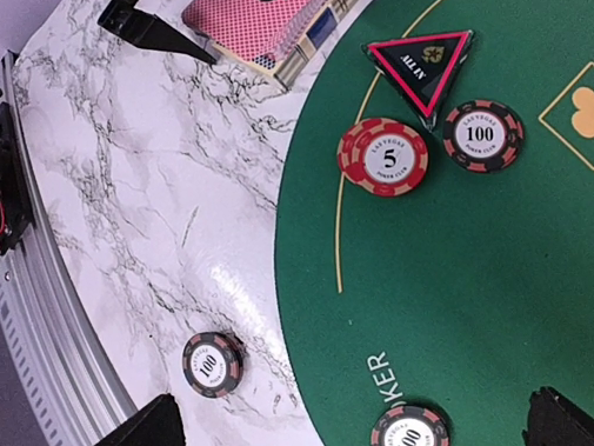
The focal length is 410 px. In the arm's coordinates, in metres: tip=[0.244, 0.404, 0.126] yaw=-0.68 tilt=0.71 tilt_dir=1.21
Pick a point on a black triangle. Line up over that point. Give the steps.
Black triangle: at (420, 70)
Where the gripper would land: (411, 362)
Offset right in the image ~ 0.014 m
Offset up in the image ~ 0.158 m
Image right, in the arm's axes = (cos(yaw), sin(yaw)) = (cos(-0.68), sin(-0.68)) = (0.778, -0.629)
Image up, in the arm's axes = (-sin(yaw), cos(yaw)) = (0.629, 0.778)
Move = offset right * image right + offset up * image up = 0.014 * (0.778, -0.629) + 0.158 * (0.629, 0.778) = (0.110, 0.114) m
Goal = tip + move = (0.244, 0.404) + (0.110, 0.114) = (0.354, 0.518) m
Length of the move = sqrt(0.110**2 + 0.114**2) = 0.158 m
Lined up before the move (within 0.02 m)? 0.158 >= 0.02, so no
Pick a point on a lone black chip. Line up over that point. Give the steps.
Lone black chip: at (212, 363)
Where the gripper would land: (411, 362)
Offset right in the image ~ -0.114 m
Offset up in the image ~ -0.005 m
Image right, in the arm's axes = (cos(yaw), sin(yaw)) = (cos(-0.68), sin(-0.68)) = (0.778, -0.629)
Image up, in the arm's axes = (-sin(yaw), cos(yaw)) = (0.629, 0.778)
Move = offset right * image right + offset up * image up = -0.114 * (0.778, -0.629) + (-0.005) * (0.629, 0.778) = (-0.092, 0.068) m
Goal = tip + move = (0.244, 0.404) + (-0.092, 0.068) = (0.152, 0.472) m
Length of the move = sqrt((-0.092)**2 + 0.068**2) = 0.114 m
Lined up before the move (within 0.02 m)? 0.114 >= 0.02, so no
